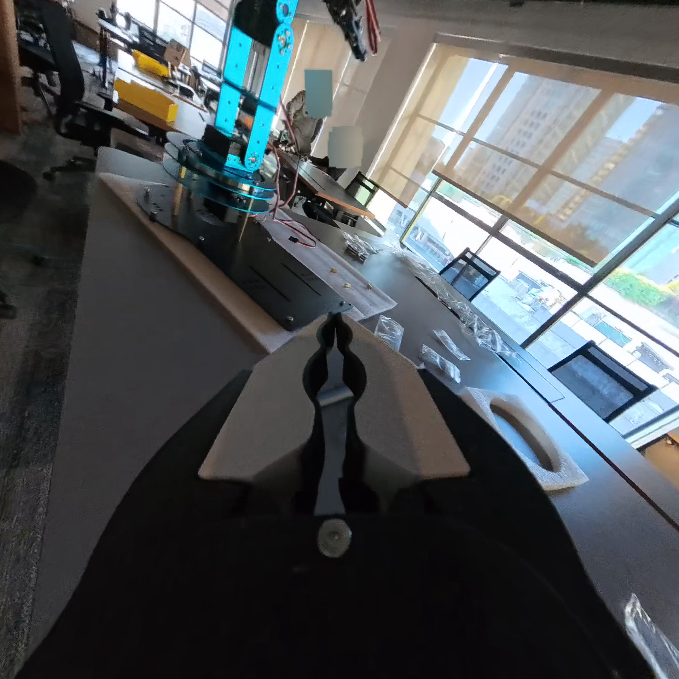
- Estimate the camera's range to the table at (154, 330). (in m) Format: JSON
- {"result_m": 0.208}
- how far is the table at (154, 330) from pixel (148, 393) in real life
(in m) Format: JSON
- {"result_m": 0.057}
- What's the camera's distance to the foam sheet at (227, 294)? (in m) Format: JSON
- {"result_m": 0.277}
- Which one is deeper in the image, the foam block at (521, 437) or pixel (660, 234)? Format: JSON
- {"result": "pixel (660, 234)"}
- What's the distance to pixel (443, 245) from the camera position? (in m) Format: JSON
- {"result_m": 4.109}
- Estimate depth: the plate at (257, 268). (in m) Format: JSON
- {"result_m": 0.328}
